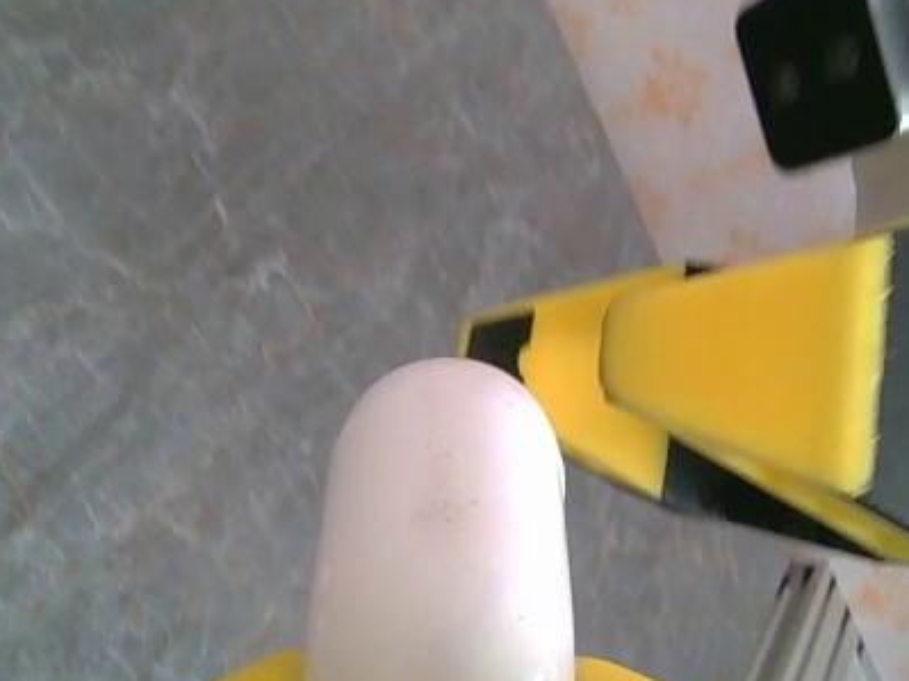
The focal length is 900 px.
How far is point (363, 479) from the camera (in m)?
0.072
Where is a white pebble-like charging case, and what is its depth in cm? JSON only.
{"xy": [443, 561], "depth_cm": 6.4}
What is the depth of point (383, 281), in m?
0.398
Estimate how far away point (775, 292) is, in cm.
12.4
